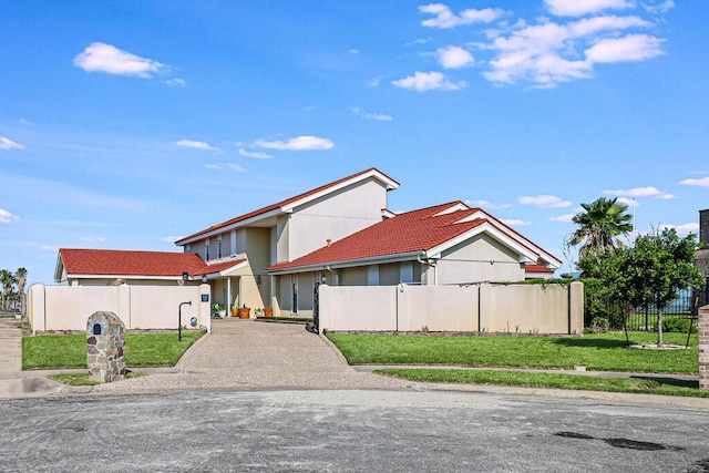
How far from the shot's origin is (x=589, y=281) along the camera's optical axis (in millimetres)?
28500

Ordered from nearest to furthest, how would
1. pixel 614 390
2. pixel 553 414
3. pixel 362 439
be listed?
pixel 362 439, pixel 553 414, pixel 614 390

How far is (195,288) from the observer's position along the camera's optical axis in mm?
28875

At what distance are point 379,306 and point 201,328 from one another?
6916mm

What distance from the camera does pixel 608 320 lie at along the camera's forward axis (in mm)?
29047

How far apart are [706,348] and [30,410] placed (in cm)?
1278

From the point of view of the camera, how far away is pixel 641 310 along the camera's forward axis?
33.1 meters

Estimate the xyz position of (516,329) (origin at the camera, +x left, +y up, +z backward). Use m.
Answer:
(-6.04, -3.46, -27.39)

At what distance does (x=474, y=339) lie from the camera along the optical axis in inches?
1003

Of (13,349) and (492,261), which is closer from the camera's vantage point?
(13,349)

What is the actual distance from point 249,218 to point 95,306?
14459 millimetres

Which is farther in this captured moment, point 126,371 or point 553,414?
point 126,371

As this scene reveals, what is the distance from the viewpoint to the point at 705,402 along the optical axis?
13867mm

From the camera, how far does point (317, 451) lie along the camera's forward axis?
28.7ft

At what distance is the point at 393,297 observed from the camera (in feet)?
89.6

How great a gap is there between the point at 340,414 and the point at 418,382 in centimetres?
565

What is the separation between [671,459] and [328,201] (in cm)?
3292

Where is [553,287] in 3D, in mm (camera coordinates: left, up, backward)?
(-7323, -1877, -27125)

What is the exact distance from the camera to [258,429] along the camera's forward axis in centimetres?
1024

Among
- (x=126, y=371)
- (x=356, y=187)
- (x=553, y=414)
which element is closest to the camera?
(x=553, y=414)

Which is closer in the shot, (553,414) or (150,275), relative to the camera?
(553,414)

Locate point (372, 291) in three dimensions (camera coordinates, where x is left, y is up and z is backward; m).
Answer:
(-0.68, -2.05, -27.27)

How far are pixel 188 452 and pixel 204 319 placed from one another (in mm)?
19915
